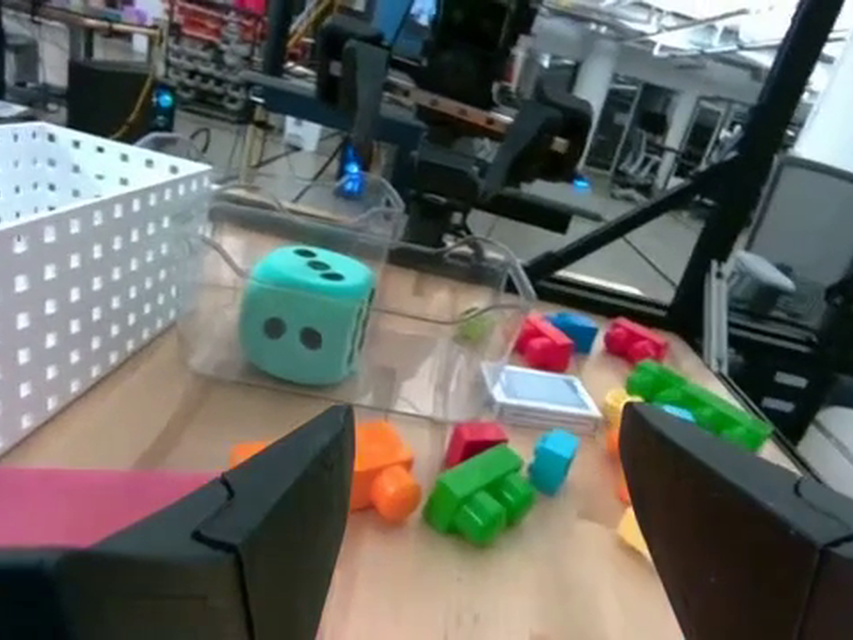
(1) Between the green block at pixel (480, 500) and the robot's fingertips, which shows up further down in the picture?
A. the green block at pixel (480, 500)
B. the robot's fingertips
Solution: A
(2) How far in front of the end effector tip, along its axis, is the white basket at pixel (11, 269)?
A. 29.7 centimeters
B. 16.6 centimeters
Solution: B
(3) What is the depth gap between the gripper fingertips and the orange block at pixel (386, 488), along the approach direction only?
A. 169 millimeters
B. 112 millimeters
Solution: A
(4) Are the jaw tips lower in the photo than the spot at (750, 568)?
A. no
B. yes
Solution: A
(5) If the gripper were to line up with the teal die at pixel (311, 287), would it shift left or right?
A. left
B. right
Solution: A
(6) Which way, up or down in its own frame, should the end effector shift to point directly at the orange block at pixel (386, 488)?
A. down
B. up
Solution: A
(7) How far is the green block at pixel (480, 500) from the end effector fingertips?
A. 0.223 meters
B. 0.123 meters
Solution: A
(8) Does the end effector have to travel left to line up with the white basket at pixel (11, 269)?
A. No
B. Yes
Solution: B
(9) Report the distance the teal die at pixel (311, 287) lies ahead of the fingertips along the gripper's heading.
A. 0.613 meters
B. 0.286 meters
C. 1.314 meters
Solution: B
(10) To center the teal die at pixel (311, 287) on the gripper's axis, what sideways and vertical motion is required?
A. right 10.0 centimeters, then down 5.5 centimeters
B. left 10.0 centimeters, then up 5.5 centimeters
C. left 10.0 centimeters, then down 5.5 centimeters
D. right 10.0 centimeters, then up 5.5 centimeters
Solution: C
